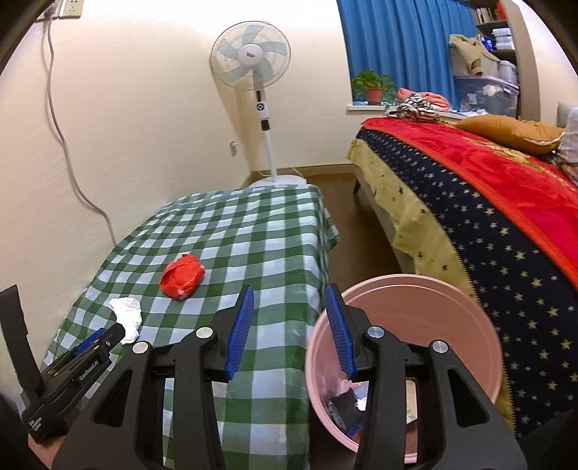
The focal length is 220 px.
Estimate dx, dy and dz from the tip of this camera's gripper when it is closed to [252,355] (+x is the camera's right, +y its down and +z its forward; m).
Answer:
(-0.039, 0.087, 0.079)

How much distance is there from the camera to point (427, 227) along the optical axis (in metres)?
0.373

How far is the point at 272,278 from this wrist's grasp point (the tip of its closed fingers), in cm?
17.4

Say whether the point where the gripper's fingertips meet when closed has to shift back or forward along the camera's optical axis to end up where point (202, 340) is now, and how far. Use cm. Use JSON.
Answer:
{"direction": "back", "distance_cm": 5.9}

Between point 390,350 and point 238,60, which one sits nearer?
point 390,350

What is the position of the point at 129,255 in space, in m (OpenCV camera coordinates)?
(-0.351, 0.038, 0.397)

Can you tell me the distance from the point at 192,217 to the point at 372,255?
682 millimetres

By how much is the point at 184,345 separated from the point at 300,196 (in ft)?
1.525

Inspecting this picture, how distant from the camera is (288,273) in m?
0.302

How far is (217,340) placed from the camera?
0.242 ft

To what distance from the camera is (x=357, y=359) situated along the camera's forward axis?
65 millimetres

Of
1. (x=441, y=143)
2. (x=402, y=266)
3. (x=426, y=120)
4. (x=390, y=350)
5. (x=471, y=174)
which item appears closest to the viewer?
(x=390, y=350)

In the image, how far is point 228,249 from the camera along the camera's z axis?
37.7cm

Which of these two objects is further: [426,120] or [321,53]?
[321,53]

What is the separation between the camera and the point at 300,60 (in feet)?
3.632

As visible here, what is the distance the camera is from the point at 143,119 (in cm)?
50.0

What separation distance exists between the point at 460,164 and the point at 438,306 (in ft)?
0.787

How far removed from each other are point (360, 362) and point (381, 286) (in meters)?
0.252

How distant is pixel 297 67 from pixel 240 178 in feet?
2.790

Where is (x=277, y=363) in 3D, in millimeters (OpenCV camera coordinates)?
(-11, 123, 194)

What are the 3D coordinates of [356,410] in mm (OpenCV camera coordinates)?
(115, 292, 279)

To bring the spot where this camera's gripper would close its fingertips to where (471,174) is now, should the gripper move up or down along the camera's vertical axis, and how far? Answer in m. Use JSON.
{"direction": "up", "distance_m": 0.134}

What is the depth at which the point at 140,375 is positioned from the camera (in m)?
0.048

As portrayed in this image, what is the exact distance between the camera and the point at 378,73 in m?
1.533

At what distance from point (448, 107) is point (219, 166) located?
1.705m

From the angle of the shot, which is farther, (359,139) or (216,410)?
(359,139)

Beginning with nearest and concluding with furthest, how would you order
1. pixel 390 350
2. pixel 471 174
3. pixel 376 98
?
pixel 390 350
pixel 471 174
pixel 376 98
